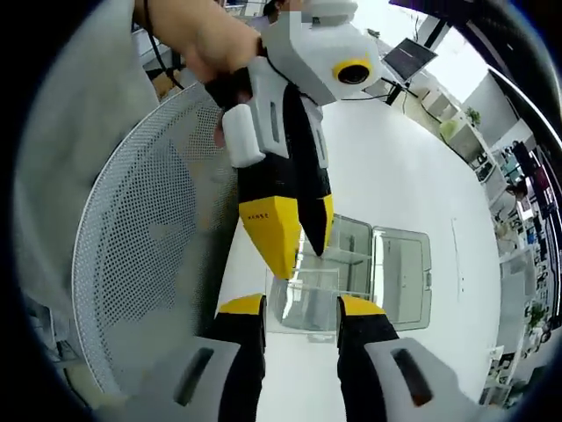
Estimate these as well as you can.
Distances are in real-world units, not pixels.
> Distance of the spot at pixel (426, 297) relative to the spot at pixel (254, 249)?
0.288 m
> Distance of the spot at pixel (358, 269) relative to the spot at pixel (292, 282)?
0.112 m
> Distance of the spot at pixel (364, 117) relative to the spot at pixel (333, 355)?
0.621 m
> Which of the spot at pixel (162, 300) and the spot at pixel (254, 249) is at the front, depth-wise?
The spot at pixel (162, 300)
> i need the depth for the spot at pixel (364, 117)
0.506 m
